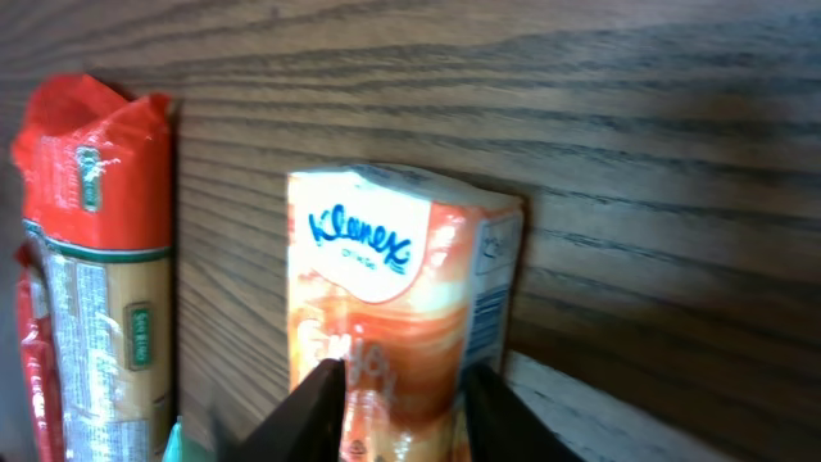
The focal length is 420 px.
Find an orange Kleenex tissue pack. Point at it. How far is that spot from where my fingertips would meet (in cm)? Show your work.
Where the fingertips would meet: at (405, 382), depth ≈ 9.5 cm
Orange Kleenex tissue pack: at (406, 238), depth ≈ 8.1 cm
Forward = object depth - fingertip depth = 8.1 - 9.5 = -1.4 cm
Right of the fingertips ≈ 0.0 cm
Down from the fingertips ≈ -3.3 cm
Distance = √(forward² + right² + down²) = √((-1.4)² + 0.0² + (-3.3)²) = 3.6 cm
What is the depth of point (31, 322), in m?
0.194
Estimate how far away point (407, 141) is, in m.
0.114
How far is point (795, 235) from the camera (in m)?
0.073
